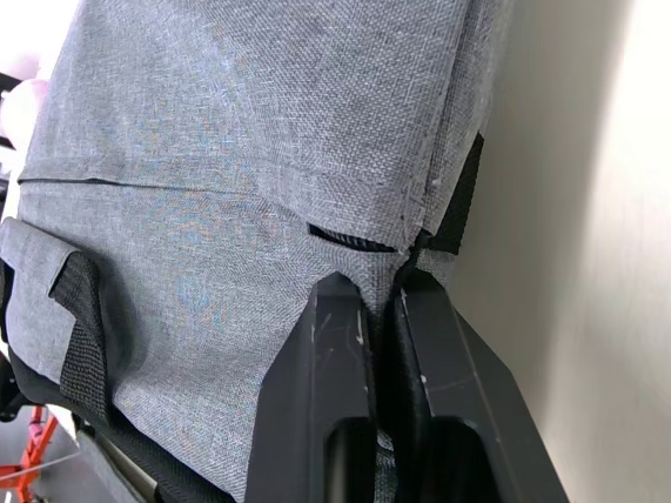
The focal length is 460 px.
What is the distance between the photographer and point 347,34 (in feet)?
0.28

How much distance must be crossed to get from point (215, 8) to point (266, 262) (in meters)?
0.06

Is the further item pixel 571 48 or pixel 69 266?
pixel 69 266

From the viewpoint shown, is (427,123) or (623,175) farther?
(623,175)

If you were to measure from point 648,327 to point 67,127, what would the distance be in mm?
214

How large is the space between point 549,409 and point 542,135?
6.3 centimetres

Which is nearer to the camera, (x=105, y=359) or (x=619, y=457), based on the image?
(x=619, y=457)

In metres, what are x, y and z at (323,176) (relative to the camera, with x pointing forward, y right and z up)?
(0.084, -0.002, 0.014)

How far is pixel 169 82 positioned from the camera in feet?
0.45

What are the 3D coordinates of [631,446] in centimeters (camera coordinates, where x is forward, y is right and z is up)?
(9.4, 6.0, -3.9)

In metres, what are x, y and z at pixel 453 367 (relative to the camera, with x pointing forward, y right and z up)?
(0.064, 0.016, -0.016)

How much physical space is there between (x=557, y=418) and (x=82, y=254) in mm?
164

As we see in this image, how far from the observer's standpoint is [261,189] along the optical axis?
11.1 centimetres

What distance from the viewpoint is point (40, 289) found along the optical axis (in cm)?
19.5

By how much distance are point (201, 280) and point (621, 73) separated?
0.11 metres

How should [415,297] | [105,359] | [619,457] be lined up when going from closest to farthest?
[415,297] < [619,457] < [105,359]

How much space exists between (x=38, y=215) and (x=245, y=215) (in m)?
0.16

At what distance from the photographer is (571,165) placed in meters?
0.11

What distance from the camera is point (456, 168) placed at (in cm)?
8.7

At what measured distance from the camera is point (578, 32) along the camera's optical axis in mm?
109

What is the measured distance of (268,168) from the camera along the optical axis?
103mm

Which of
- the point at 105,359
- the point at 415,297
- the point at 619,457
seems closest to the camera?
the point at 415,297

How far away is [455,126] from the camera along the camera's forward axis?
83 millimetres
